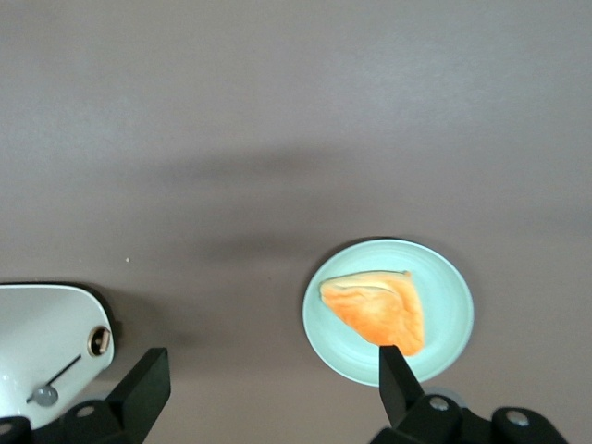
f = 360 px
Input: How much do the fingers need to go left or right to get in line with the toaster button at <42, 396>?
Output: Probably 259 mm left.
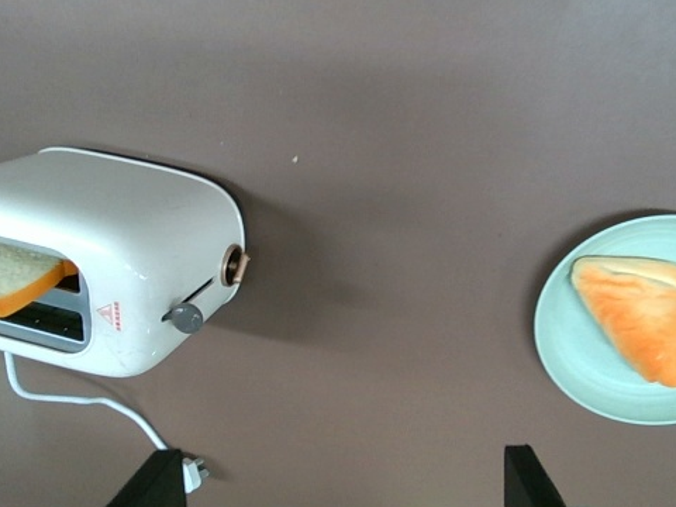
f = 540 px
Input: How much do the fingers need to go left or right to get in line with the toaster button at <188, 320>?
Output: Probably 135 mm left.
